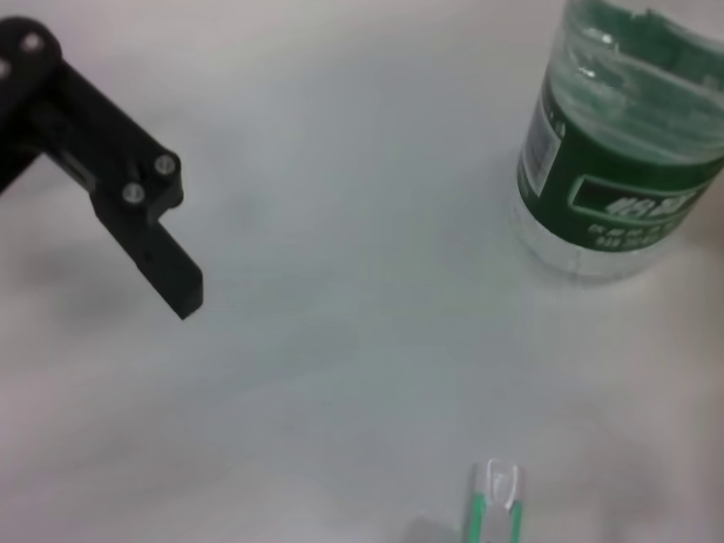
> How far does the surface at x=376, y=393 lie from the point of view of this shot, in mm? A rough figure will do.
~243 mm
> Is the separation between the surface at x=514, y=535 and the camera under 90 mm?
No
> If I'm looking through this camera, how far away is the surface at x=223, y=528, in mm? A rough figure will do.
~226 mm
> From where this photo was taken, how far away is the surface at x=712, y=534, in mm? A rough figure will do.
~222 mm
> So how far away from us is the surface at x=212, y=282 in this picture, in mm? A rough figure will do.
~262 mm
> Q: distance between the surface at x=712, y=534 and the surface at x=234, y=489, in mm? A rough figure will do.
~151 mm
